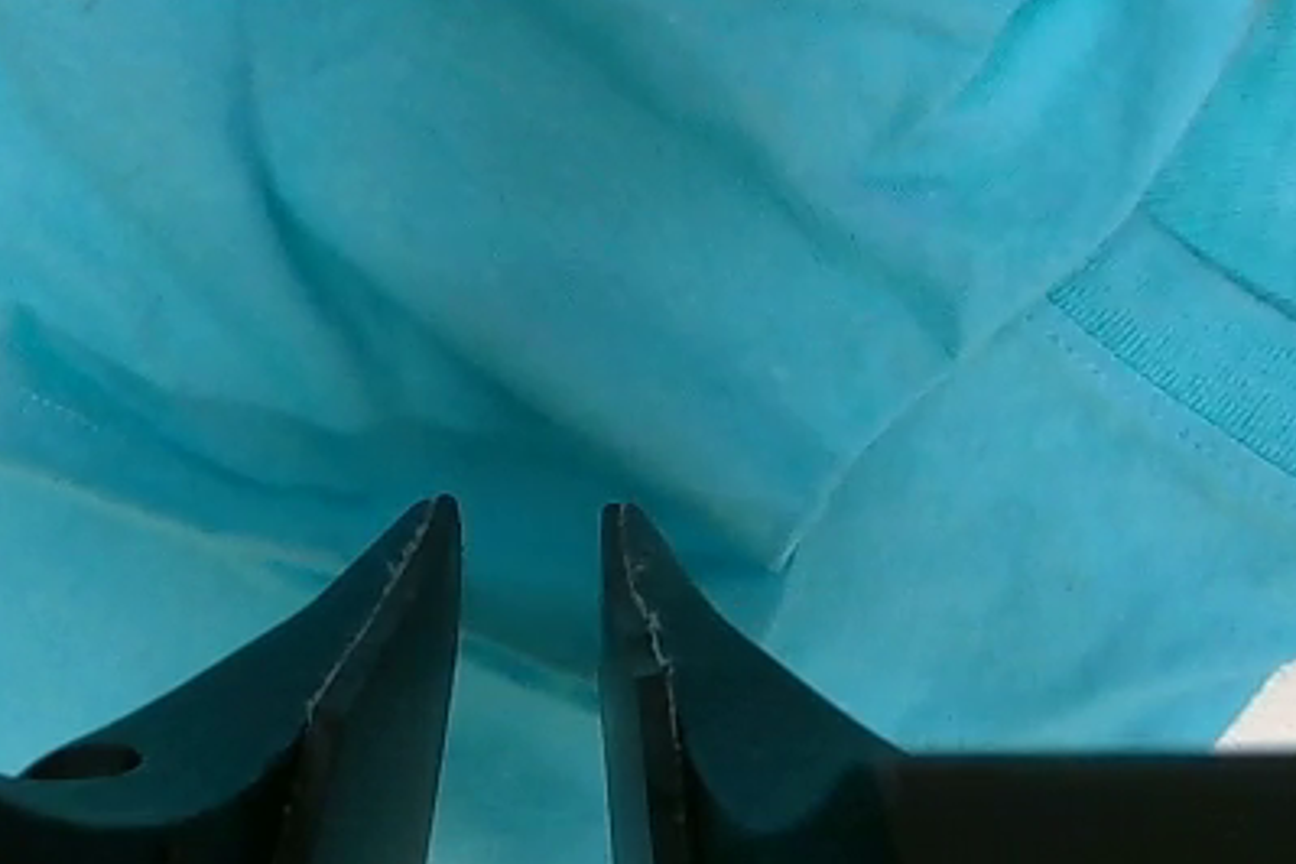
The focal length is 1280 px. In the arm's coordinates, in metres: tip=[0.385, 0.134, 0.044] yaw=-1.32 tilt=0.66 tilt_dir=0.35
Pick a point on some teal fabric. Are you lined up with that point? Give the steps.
Teal fabric: at (872, 82)
Going straight down, the gripper lands at: (545, 477)
Error right in the picture ≈ 0.039 m
Error up in the picture ≈ 0.053 m
Picture right, in the arm's axes = (cos(yaw), sin(yaw)) = (cos(-1.32), sin(-1.32)) = (0.248, -0.969)
Picture up, in the arm's axes = (-sin(yaw), cos(yaw)) = (0.969, 0.248)
Move = error right × picture right + error up × picture up = 0.039 × (0.248, -0.969) + 0.053 × (0.969, 0.248) = (0.061, -0.025) m
New position = tip + move = (0.385, 0.134) + (0.061, -0.025) = (0.446, 0.109) m
Length of the move = √(0.061² + (-0.025)²) = 0.066 m
Lined up (within 0.02 m)? 0.066 ≥ 0.02, so no
